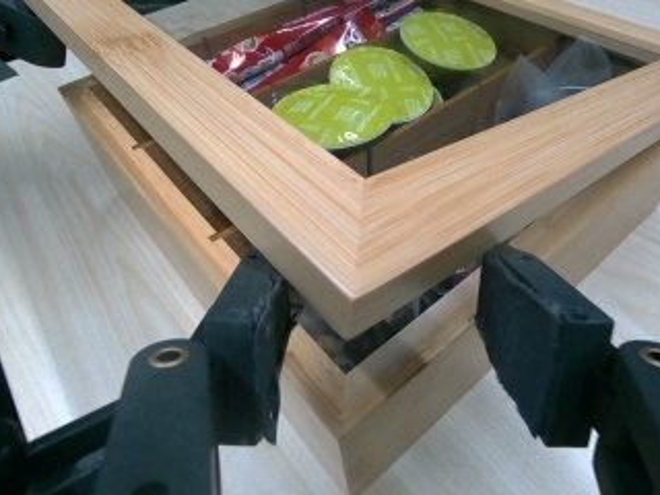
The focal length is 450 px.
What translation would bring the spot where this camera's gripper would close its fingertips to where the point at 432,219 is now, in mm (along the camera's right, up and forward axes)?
(7, 12, -25)

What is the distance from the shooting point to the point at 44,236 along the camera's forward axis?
10.58 inches

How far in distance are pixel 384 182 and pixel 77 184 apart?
0.27 metres

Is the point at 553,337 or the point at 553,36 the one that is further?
the point at 553,36

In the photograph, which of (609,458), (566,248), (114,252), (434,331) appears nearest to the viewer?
(609,458)

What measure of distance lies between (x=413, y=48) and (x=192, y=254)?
0.516 feet

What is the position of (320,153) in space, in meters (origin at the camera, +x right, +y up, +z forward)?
(-0.002, 0.021, 0.100)

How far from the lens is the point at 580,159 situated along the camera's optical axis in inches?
4.32

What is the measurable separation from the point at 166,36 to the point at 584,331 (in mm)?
168

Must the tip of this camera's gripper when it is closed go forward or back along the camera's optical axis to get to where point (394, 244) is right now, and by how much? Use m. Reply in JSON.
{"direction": "back", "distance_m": 0.030}

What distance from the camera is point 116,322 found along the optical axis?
226 millimetres

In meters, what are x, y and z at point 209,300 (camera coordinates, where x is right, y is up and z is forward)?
(-0.049, -0.022, 0.185)

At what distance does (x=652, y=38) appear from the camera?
20.1 cm

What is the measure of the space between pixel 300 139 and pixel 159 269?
6.62 inches

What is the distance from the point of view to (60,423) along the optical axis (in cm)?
19.5

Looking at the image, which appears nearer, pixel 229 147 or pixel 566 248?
pixel 229 147

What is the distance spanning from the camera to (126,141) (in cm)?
19.6

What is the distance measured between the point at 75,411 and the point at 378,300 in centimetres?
18.1

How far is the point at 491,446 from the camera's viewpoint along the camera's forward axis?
17.4cm

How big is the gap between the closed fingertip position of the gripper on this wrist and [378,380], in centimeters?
2.9

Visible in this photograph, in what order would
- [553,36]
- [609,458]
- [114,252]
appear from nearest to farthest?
1. [609,458]
2. [553,36]
3. [114,252]

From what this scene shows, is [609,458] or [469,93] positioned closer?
[609,458]

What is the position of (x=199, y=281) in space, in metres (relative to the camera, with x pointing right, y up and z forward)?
(-0.053, -0.014, 0.184)

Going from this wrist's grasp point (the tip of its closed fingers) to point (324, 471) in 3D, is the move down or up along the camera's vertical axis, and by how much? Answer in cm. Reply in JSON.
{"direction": "down", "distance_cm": 8.0}

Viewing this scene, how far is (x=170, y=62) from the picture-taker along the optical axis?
145 millimetres

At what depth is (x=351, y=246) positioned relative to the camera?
81 mm

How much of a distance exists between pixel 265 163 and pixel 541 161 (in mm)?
66
